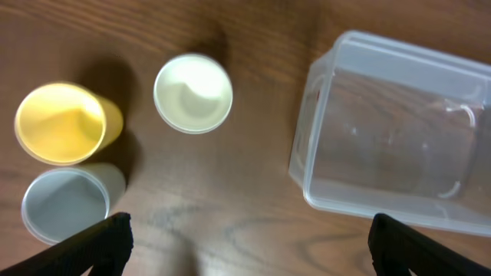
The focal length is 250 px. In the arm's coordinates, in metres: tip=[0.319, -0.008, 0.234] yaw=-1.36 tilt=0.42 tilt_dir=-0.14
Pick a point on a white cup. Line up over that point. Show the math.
White cup: pixel (72, 195)
Spot straight below the gripper: (219, 152)
Gap right in the image ≈ -0.182 m
Gap up in the image ≈ -0.052 m
Image right, in the arm's axes = (cos(yaw), sin(yaw)) = (cos(-1.36), sin(-1.36)) = (0.209, -0.978)
Image up, in the arm's axes = (-sin(yaw), cos(yaw)) = (0.978, 0.209)
Move = gap right × image right + gap up × image up = -0.182 × (0.209, -0.978) + (-0.052) × (0.978, 0.209) = (-0.089, 0.167) m
New position = tip + move = (0.319, -0.008) + (-0.089, 0.167) = (0.230, 0.159) m
Length of the move = √((-0.089)² + 0.167²) = 0.189 m
Lined up to begin with (within 0.02 m)? 0.189 ≥ 0.02, so no
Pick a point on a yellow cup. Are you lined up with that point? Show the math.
Yellow cup: pixel (69, 119)
Spot straight below the gripper: (219, 152)
Gap right in the image ≈ -0.180 m
Gap up in the image ≈ 0.043 m
Image right, in the arm's axes = (cos(yaw), sin(yaw)) = (cos(-1.36), sin(-1.36)) = (0.209, -0.978)
Image up, in the arm's axes = (-sin(yaw), cos(yaw)) = (0.978, 0.209)
Move = gap right × image right + gap up × image up = -0.180 × (0.209, -0.978) + 0.043 × (0.978, 0.209) = (0.004, 0.185) m
New position = tip + move = (0.319, -0.008) + (0.004, 0.185) = (0.323, 0.177) m
Length of the move = √(0.004² + 0.185²) = 0.185 m
Lined up (within 0.02 m)? 0.185 ≥ 0.02, so no
